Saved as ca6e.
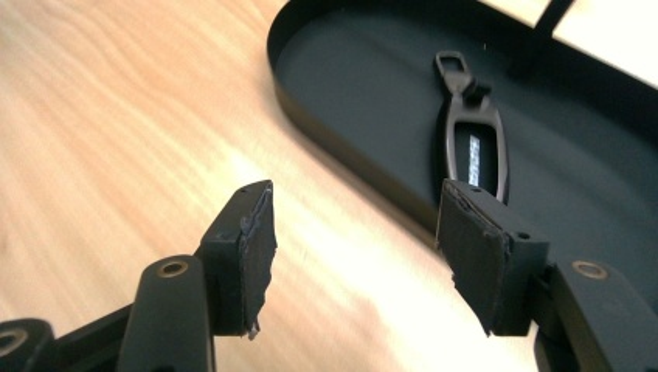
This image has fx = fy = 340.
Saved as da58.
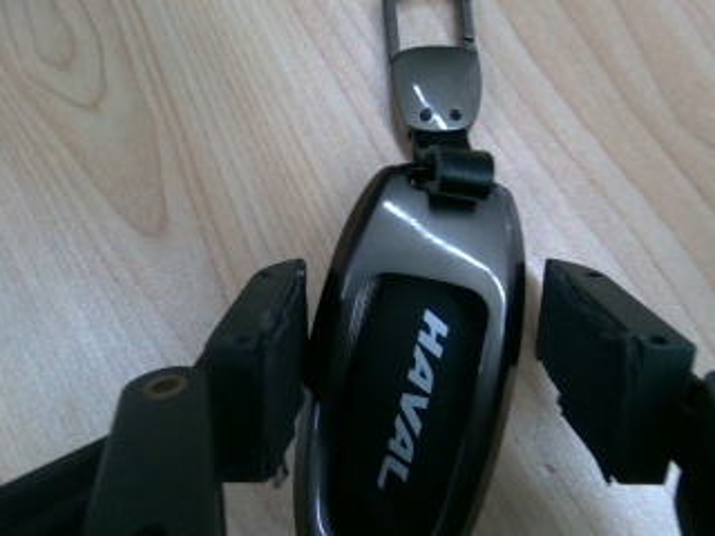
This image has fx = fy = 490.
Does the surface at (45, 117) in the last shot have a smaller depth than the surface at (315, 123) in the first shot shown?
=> Yes.
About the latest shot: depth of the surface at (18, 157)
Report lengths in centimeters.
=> Around 12.4 centimetres.
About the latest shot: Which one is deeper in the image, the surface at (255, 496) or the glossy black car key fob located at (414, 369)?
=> The surface at (255, 496).
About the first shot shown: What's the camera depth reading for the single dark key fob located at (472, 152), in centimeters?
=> Around 19.8 centimetres.
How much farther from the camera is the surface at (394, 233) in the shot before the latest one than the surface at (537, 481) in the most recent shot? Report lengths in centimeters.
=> 8.4 centimetres.
